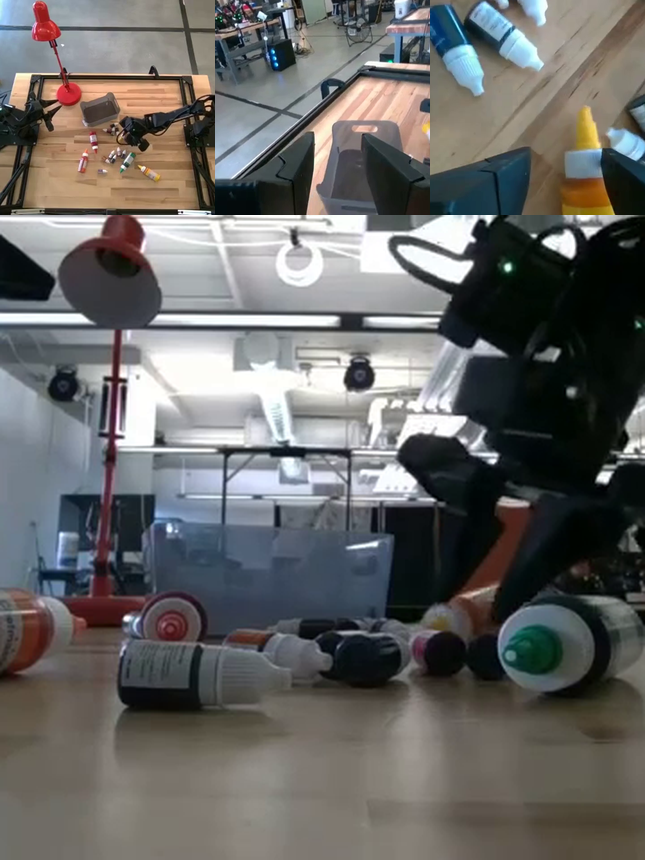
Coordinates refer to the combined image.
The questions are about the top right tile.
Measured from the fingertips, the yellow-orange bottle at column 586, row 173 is 15mm away.
